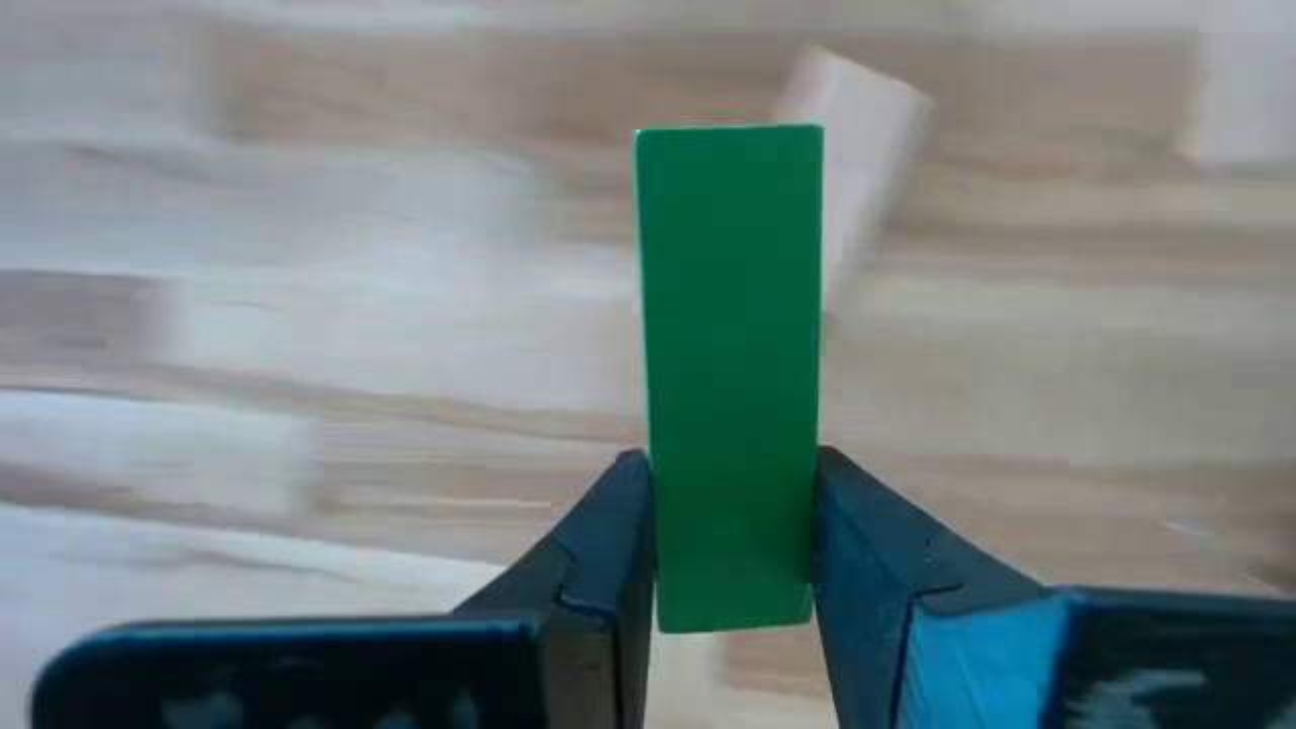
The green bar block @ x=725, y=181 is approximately 2.4 centimetres in width.
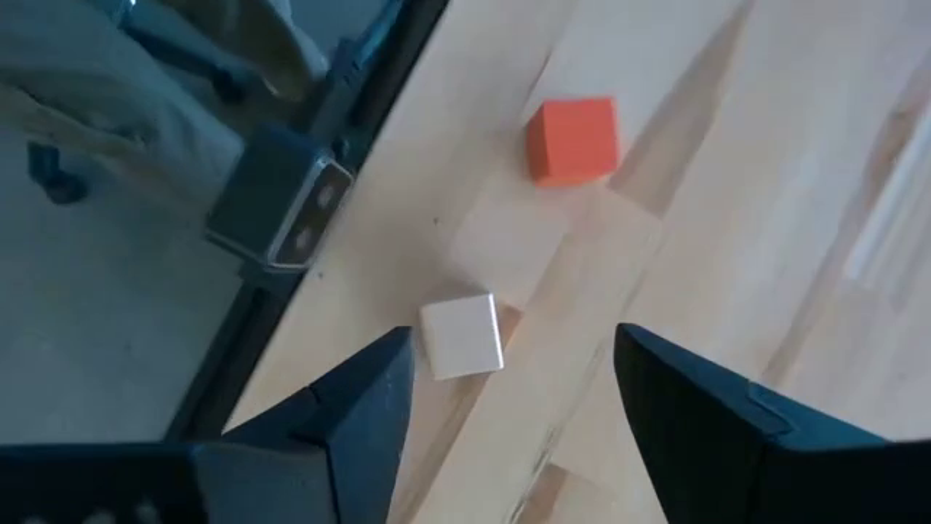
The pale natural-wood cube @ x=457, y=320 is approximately 2.9 centimetres in width.
